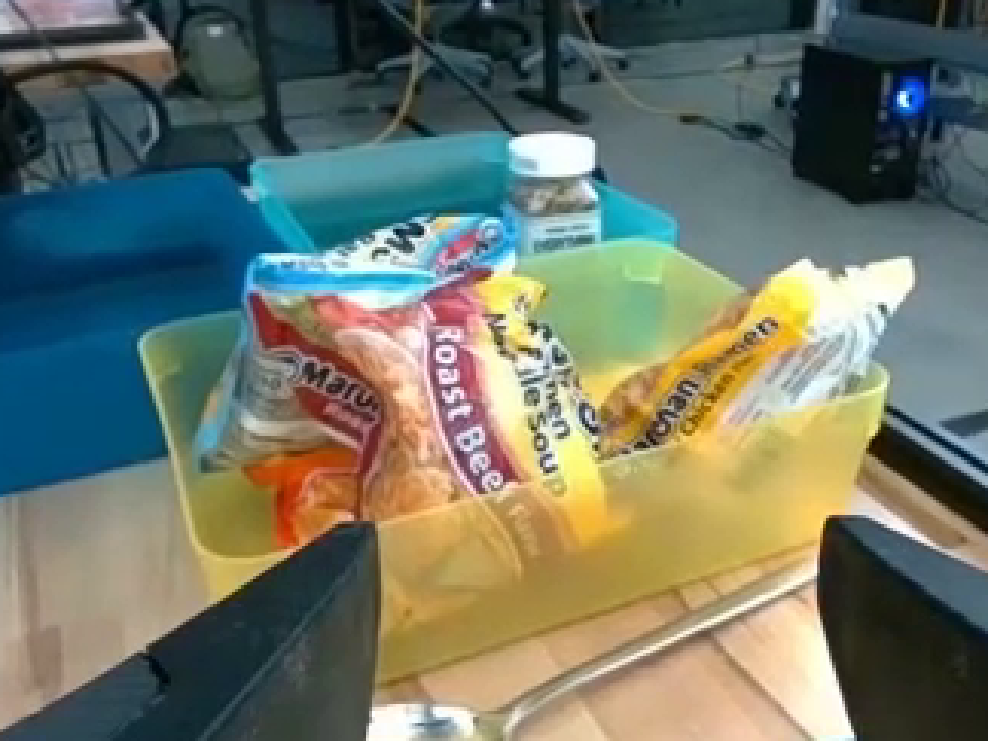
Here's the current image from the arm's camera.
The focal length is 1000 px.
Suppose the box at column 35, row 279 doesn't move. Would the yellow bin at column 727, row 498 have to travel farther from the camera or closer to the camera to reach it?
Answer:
farther
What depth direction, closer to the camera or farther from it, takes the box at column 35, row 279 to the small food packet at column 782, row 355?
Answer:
closer
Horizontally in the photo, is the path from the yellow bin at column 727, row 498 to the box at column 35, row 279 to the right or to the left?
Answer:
left
